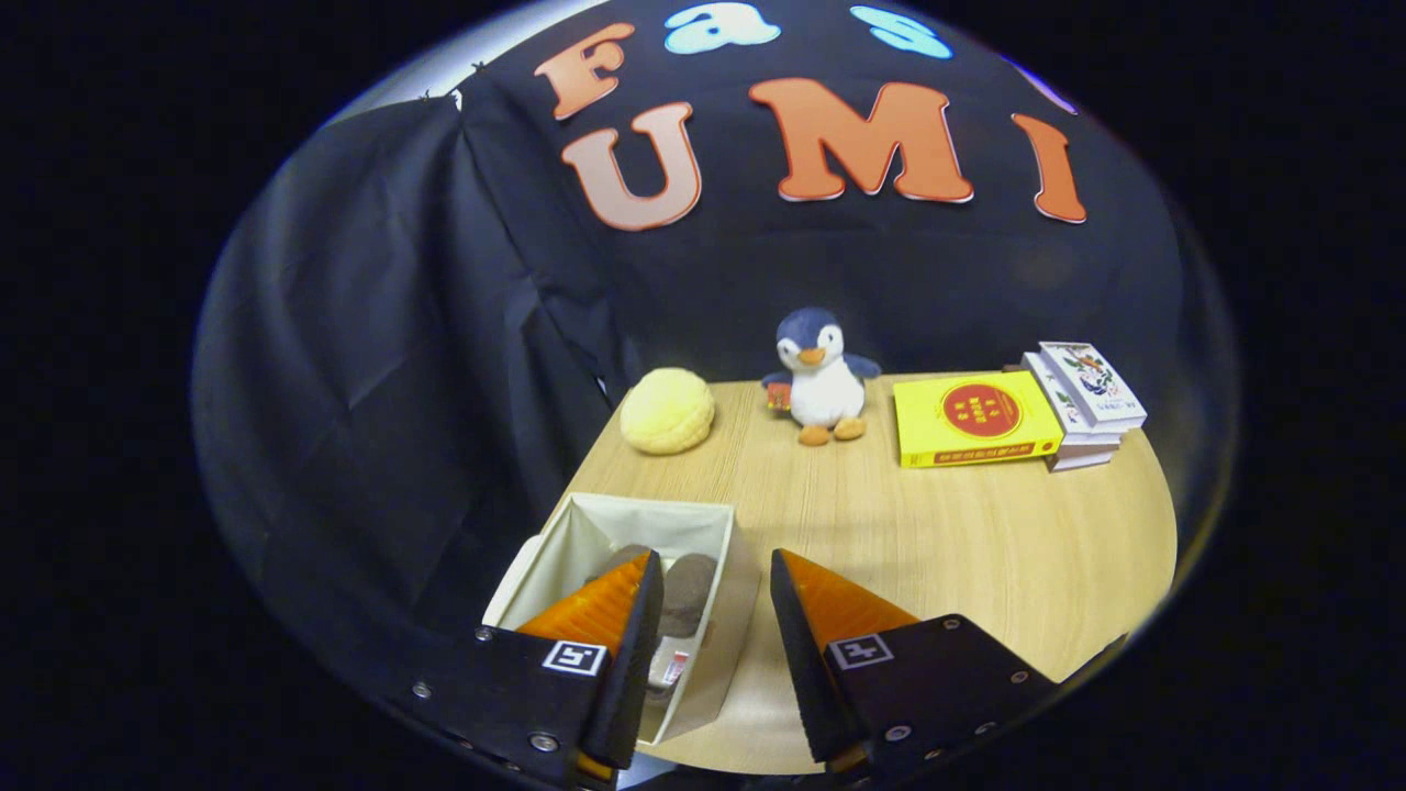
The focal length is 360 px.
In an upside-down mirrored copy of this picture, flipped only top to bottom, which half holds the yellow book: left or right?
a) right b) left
a
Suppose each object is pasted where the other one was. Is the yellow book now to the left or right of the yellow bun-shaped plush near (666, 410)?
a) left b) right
a
